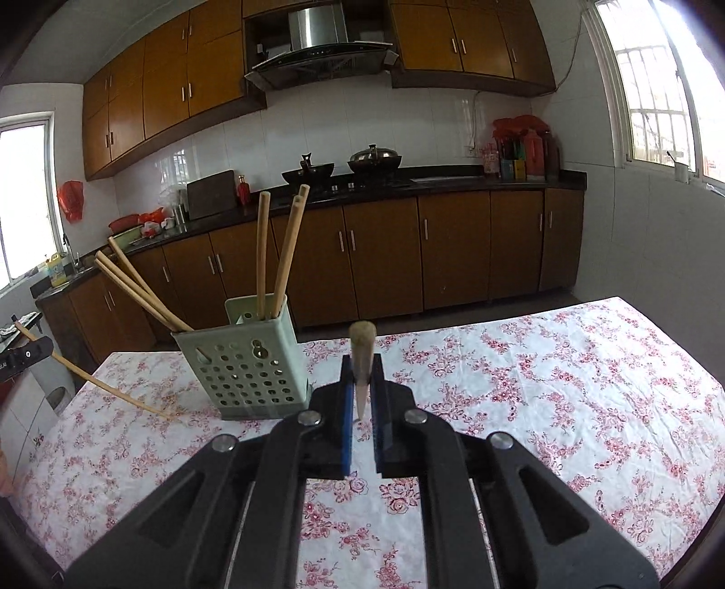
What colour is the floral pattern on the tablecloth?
Red or pinkish red
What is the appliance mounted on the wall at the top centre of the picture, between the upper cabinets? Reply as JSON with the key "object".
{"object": "range hood"}
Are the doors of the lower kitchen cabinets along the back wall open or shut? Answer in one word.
Shut
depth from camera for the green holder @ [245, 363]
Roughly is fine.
roughly 275 millimeters
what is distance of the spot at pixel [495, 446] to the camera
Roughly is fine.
roughly 63 millimeters
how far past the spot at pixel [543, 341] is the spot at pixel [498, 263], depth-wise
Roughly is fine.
roughly 1113 millimeters
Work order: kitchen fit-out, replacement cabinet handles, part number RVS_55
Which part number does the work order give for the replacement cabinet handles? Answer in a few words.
RVS_55
